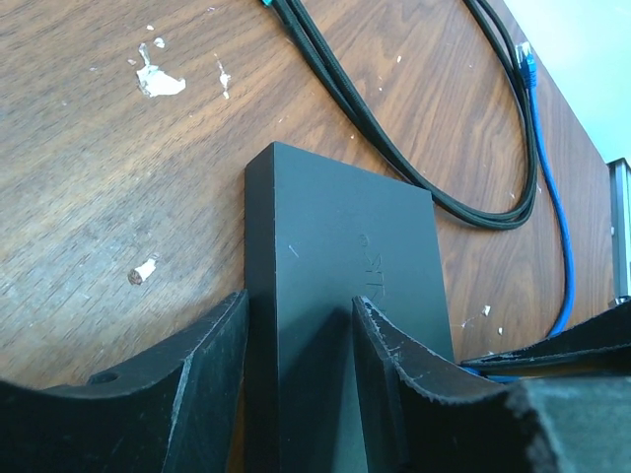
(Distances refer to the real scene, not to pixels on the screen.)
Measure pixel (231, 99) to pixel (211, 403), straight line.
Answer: 5.4 inches.
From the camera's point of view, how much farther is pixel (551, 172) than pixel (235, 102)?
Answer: 8.8 inches.
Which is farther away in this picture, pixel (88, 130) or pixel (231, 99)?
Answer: Pixel (231, 99).
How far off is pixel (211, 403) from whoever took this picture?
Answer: 3.6 inches.
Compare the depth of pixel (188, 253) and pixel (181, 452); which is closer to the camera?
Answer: Pixel (181, 452).
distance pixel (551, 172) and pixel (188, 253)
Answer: 15.6 inches.
